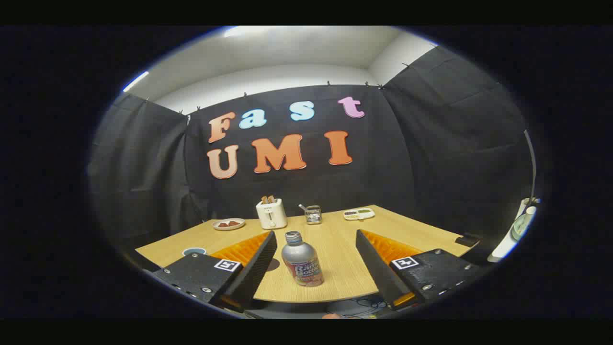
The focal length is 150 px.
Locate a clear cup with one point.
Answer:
(313, 214)

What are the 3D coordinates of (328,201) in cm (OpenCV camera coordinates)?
(11.4, 20.2, 100.2)

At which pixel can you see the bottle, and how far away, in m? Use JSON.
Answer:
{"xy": [301, 261], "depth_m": 0.241}

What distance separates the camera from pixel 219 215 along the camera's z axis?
3.262 feet

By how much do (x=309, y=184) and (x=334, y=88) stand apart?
886 millimetres

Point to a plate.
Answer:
(228, 224)

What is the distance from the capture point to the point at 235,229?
2.499 ft

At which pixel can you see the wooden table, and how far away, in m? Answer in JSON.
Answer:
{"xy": [345, 282], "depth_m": 0.252}

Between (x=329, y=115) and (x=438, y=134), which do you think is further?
(x=329, y=115)

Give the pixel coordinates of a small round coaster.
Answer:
(194, 251)

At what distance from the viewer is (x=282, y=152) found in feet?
3.32

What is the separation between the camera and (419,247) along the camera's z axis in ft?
1.00

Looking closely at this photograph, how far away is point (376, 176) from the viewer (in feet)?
3.26

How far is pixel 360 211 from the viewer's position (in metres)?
0.82

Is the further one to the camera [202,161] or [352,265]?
[202,161]

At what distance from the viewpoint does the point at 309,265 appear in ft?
0.81

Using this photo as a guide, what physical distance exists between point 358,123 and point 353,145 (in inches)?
8.12

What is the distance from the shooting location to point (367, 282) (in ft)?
0.77

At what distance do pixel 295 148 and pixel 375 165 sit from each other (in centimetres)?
55.7

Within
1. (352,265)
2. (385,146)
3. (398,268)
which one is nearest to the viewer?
(398,268)

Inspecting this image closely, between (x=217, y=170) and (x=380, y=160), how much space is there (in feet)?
3.88

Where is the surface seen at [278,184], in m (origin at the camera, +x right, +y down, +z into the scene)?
(-0.212, 0.068, 1.008)

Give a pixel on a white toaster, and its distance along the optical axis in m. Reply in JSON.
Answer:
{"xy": [271, 213], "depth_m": 0.732}
